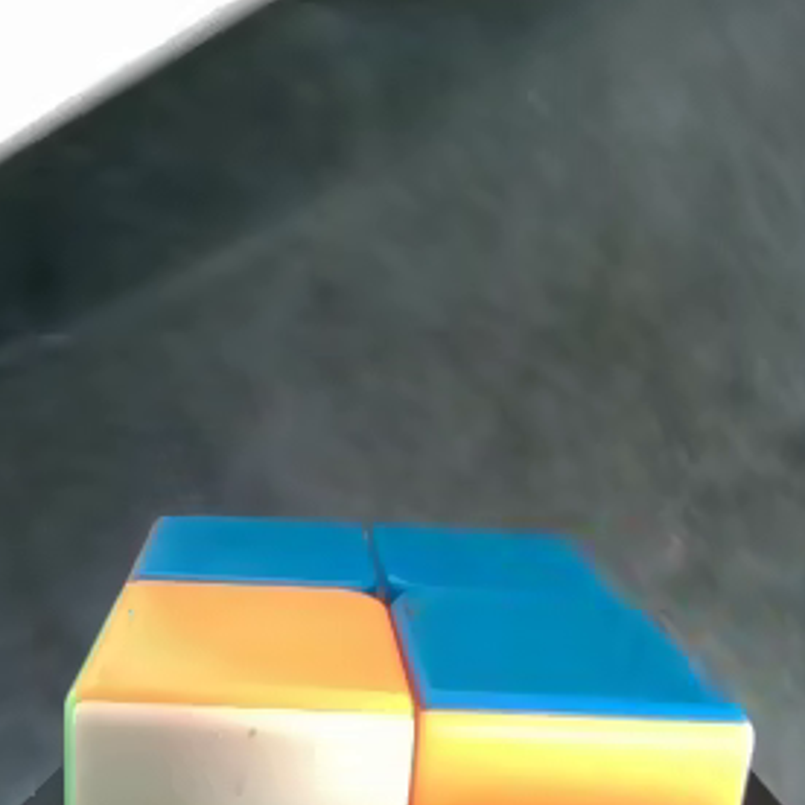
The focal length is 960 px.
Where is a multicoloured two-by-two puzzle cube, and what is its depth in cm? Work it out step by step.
Position in the image: (409, 753)
Endpoints: (68, 762), (748, 762)
Apparent span = 748 - 68 = 680 px
Physical span: about 5.2 cm
Depth = focal length * physical span / apparent span = 960 * 5.2 / 680 = 7.3 cm
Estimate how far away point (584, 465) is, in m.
0.331
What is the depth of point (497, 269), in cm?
33.9
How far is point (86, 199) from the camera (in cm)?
34.2
